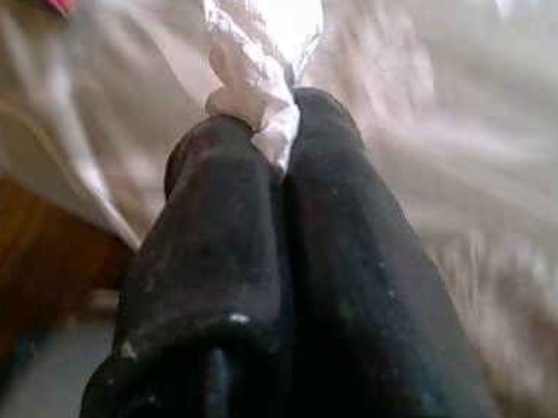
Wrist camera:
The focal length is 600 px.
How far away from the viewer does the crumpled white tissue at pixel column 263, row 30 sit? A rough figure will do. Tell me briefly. About 85 millimetres from the camera.
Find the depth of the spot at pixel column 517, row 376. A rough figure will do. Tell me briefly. 293 millimetres or so.
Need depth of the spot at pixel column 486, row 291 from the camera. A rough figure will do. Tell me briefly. It's 281 millimetres away.
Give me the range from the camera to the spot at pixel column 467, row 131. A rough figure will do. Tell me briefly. It's 263 millimetres away.
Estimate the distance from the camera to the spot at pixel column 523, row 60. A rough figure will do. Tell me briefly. It's 267 millimetres away.
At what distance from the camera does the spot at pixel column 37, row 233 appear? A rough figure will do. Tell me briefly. Looks like 786 millimetres.
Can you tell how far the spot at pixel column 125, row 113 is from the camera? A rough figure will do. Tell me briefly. Around 259 millimetres.
